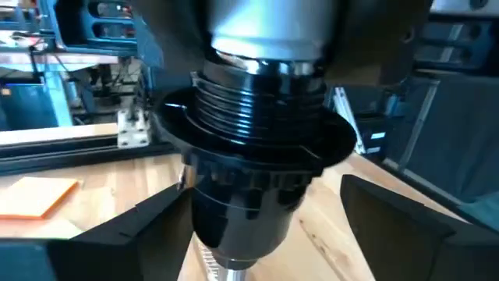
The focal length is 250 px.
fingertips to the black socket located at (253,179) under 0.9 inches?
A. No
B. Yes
A
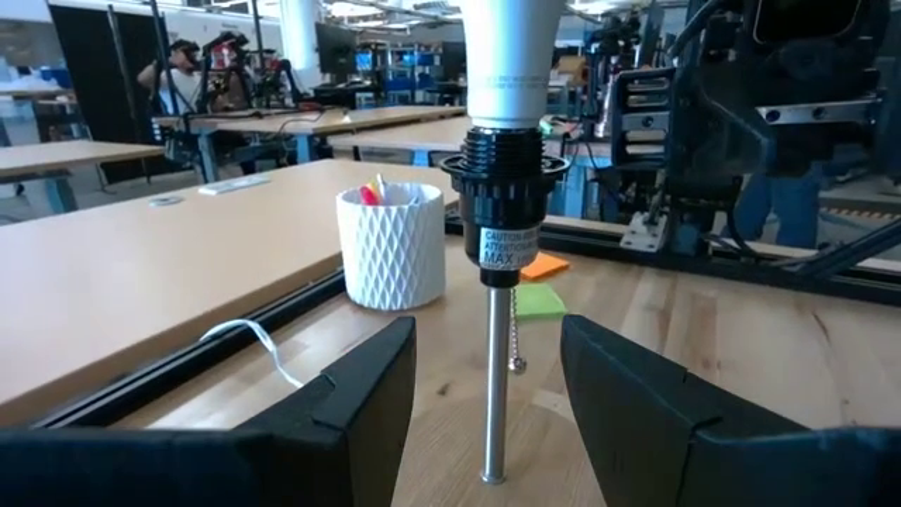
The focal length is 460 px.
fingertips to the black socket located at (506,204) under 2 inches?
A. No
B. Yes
A
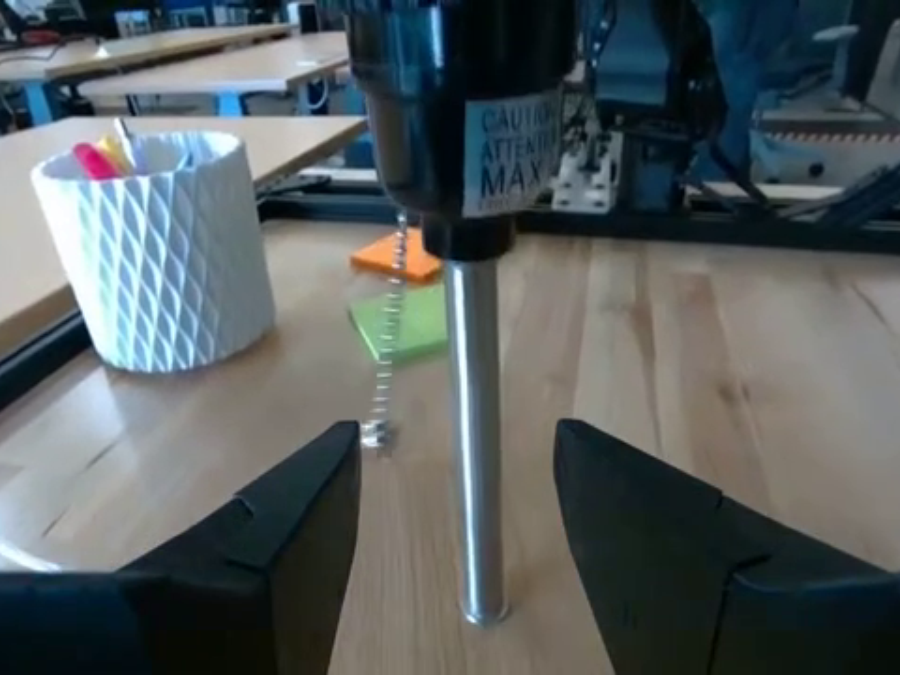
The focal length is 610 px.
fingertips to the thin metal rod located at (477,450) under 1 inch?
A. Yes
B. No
B
